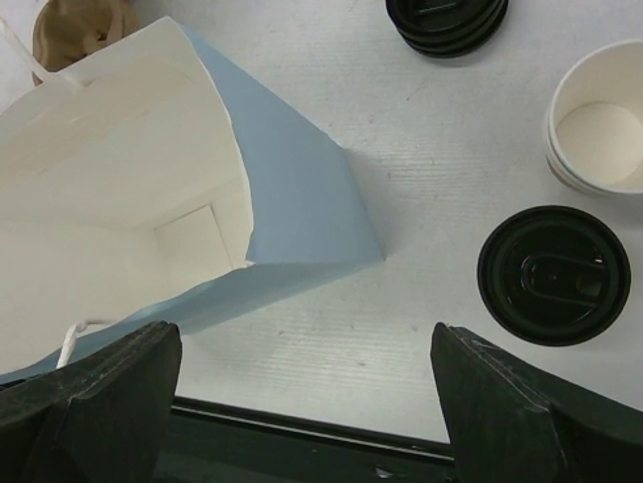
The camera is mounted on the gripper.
Of the two, the open lidless paper cup near [635, 118] and the point at [143, 142], which one is farther back?
Farther: the open lidless paper cup near [635, 118]

Of the two, the bag near [61, 225] and the point at [196, 210], which one is farther back?
Farther: the point at [196, 210]

Of the two, the point at [604, 79] and the point at [248, 3], which one is farther back?
Farther: the point at [248, 3]

Of the two, the point at [223, 214] and the point at [555, 239], which one is farther back?
Farther: the point at [223, 214]

Quick one: depth of the point at [319, 118]?
The camera is 46.9 centimeters from the point at [319, 118].

